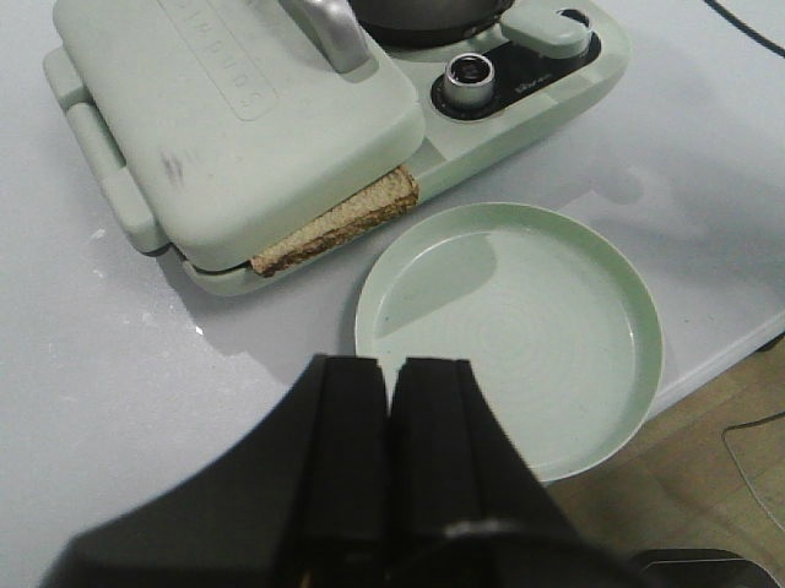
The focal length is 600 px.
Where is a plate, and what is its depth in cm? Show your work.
Pixel: (510, 288)
Edges: (388, 248), (649, 405)
Span in the image = √((649 − 388)² + (405 − 248)²) = 305 px
Actual span ≈ 18.2 cm
Depth = focal length × actual span ÷ span in the image = 600 × 18.2 ÷ 305 = 35.8 cm
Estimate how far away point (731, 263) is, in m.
0.41
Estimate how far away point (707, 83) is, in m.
0.49
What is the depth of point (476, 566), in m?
0.07
